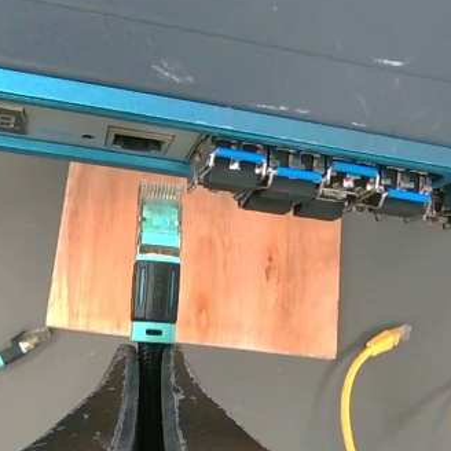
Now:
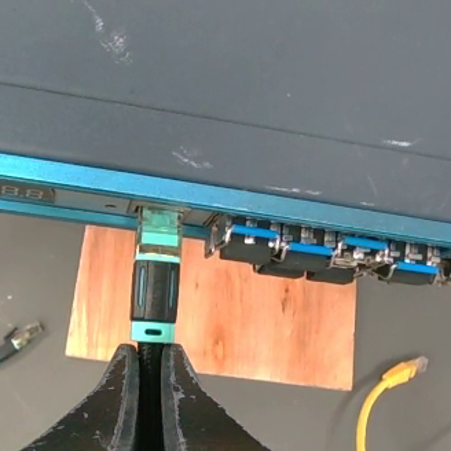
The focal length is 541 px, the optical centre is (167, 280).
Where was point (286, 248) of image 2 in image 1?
[273, 173]
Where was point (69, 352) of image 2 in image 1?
[49, 323]
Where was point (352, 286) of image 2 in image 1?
[336, 255]
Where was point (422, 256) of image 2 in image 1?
[414, 184]
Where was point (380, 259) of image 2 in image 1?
[370, 187]
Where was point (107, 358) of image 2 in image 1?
[90, 333]
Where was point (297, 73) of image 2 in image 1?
out of view
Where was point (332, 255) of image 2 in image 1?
[320, 182]
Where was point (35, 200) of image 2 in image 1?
[6, 130]
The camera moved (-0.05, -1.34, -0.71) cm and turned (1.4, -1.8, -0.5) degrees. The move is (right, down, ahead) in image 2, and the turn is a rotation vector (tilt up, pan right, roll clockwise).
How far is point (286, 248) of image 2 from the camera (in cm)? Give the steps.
Same point in image 1: (273, 173)
Lens distortion: small
Corrected for the turn = (273, 173) rotated by (-1.4, 1.8, 0.5) degrees = (291, 187)
Parallax in y = 187 − 248 = -61 px
Pixels from centre = 187 − 280 = -93 px
Depth = (focal length × move down − pixels from centre × move ahead) ÷ parallax = (541 × (-1.34) − (-93) × (-0.71)) ÷ (-61) = (-724.94 − 66.03) ÷ (-61) = -790.97 ÷ (-61) = 13.0 cm
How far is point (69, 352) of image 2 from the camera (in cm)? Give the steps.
Same point in image 1: (49, 323)
Lens distortion: small
Corrected for the turn = (49, 323) rotated by (-1.4, 1.8, 0.5) degrees = (66, 335)
Parallax in y = 335 − 352 = -17 px
Pixels from centre = 335 − 280 = 55 px
Depth = (focal length × move down − pixels from centre × move ahead) ÷ parallax = (541 × (-1.34) − 55 × (-0.71)) ÷ (-17) = (-724.94 − (-39.05)) ÷ (-17) = -685.89 ÷ (-17) = 40.3 cm
